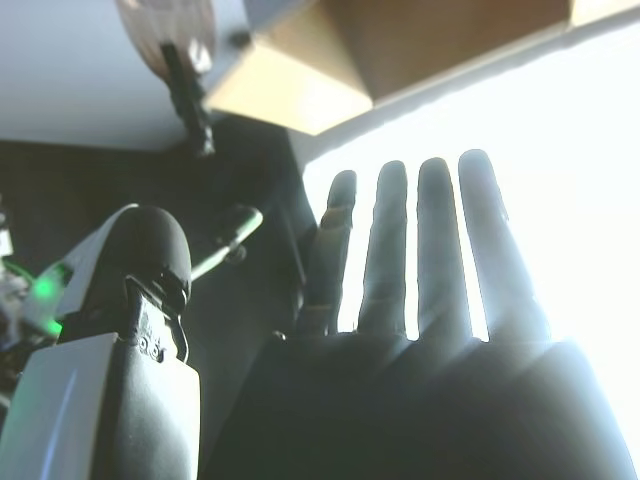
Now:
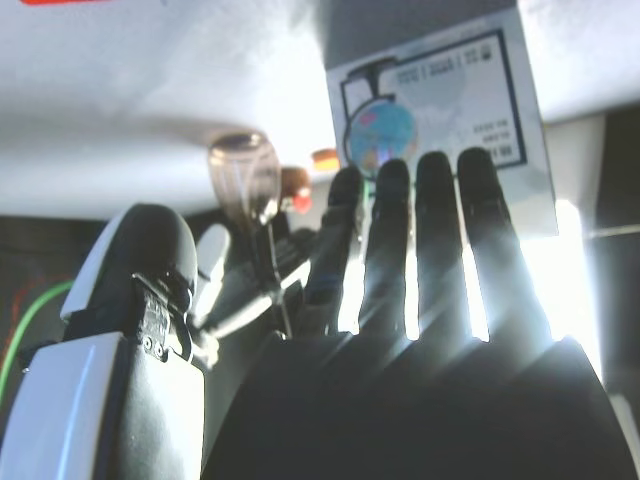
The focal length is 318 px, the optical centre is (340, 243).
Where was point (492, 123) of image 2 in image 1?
out of view
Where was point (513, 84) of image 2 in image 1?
out of view
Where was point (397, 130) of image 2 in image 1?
out of view
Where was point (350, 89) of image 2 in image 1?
out of view
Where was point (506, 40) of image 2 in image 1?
out of view
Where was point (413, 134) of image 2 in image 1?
out of view
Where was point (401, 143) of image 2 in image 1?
out of view
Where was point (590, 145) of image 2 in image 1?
out of view
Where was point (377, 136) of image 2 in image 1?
out of view
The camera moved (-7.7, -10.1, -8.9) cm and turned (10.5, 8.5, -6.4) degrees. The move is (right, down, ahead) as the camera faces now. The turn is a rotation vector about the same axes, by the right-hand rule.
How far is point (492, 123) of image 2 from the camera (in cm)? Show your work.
Match in image 1: out of view, so can't triangulate
Estimated depth: about 23.4 cm
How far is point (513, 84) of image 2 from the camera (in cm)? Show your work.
Match in image 1: out of view, so can't triangulate
Estimated depth: about 23.0 cm
